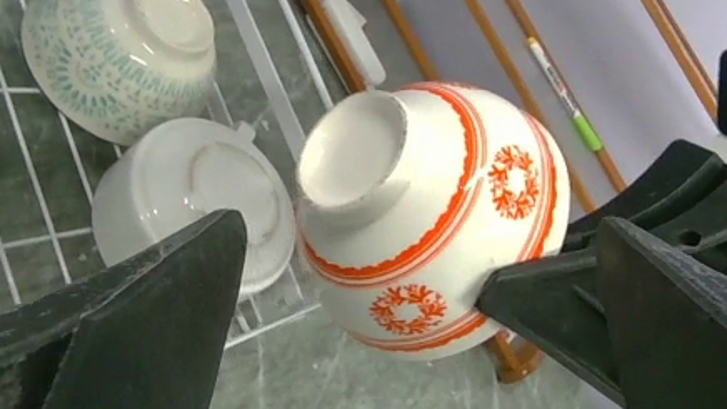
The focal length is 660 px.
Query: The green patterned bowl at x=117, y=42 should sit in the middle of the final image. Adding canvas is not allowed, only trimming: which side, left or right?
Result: right
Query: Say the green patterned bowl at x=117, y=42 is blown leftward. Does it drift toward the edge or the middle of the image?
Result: the edge
